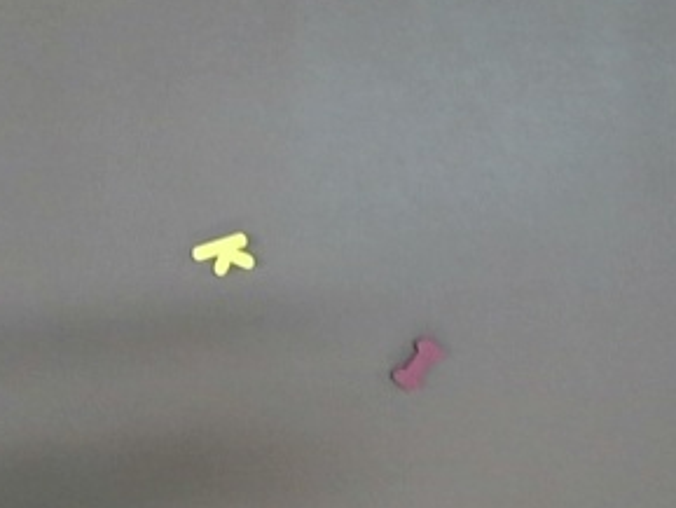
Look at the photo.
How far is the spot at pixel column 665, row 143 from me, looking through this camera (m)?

Its depth is about 0.545 m.

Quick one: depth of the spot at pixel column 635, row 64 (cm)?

Around 54.1 cm.

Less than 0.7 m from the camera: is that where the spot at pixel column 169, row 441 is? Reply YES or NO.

YES

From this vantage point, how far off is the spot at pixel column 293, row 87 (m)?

Its depth is about 0.536 m.

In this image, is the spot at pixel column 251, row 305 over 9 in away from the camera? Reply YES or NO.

YES

